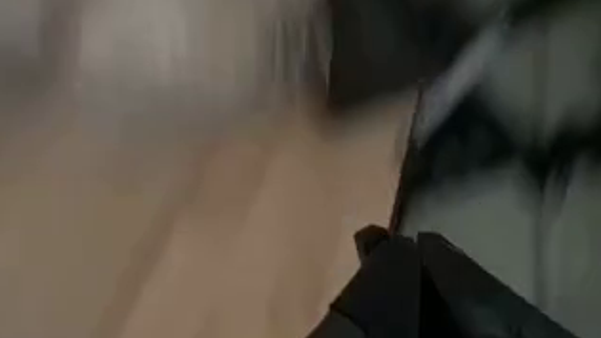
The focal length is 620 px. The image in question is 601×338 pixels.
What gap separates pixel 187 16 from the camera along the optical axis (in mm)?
527

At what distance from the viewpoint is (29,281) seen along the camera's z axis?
13.88 inches

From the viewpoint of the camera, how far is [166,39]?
498mm

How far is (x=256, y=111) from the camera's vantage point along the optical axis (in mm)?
544

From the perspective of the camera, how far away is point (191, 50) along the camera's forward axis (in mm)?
516

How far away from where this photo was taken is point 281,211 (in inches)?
20.39

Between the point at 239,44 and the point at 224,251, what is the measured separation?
200 millimetres

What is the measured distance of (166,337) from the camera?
399 millimetres

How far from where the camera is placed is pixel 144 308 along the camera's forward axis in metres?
0.396

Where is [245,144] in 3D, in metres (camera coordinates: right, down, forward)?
(-0.044, -0.021, 0.518)

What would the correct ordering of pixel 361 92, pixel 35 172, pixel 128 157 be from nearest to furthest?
pixel 35 172
pixel 128 157
pixel 361 92

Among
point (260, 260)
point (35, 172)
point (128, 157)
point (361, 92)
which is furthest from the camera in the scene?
point (361, 92)

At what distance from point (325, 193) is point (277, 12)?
0.196 meters

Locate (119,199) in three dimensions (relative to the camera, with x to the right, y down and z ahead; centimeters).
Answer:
(-11.6, 2.0, 41.3)

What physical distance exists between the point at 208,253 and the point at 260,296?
0.053m

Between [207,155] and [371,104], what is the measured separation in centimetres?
18.4

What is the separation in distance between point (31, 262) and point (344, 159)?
1.070ft

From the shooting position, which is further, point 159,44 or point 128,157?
point 159,44

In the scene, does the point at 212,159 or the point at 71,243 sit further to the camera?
the point at 212,159

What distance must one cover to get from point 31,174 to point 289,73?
0.285 meters

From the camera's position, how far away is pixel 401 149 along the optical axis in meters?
0.703

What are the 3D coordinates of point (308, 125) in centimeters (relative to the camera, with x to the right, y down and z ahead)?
(0.8, -4.2, 59.0)
